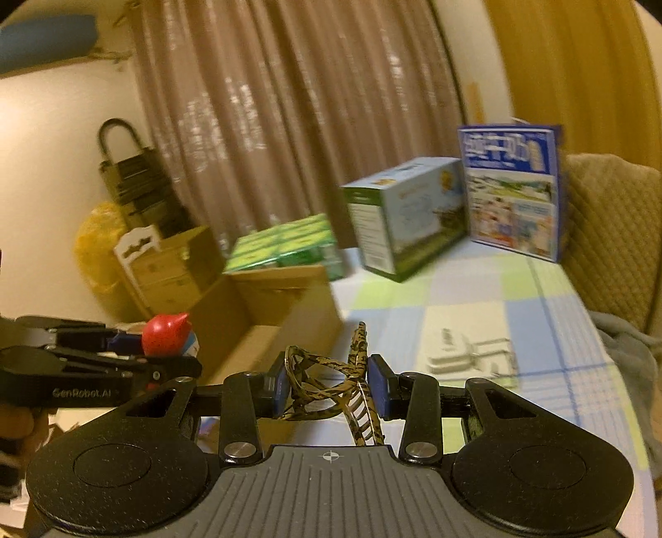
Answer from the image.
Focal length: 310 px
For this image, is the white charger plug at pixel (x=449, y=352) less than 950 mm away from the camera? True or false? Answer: True
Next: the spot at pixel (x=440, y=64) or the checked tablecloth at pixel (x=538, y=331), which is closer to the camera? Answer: The checked tablecloth at pixel (x=538, y=331)
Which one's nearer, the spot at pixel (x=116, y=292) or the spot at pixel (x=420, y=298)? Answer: The spot at pixel (x=420, y=298)
